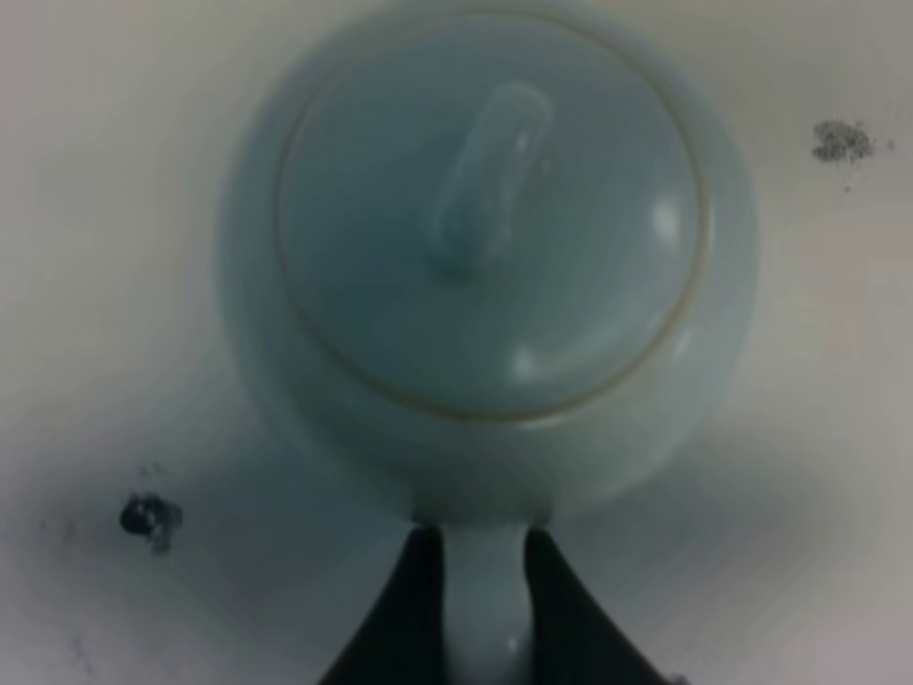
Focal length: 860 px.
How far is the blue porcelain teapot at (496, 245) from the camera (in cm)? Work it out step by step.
Physical span ≈ 10.5 cm
Opposite edges: (334, 477), (642, 40)
Apparent span = sqrt((642 - 334)^2 + (477 - 40)^2) = 535 px
Distance = focal length * physical span / apparent span = 860 * 10.5 / 535 = 16.9 cm
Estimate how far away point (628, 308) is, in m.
0.167
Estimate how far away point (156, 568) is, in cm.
16.7
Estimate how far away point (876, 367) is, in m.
0.174
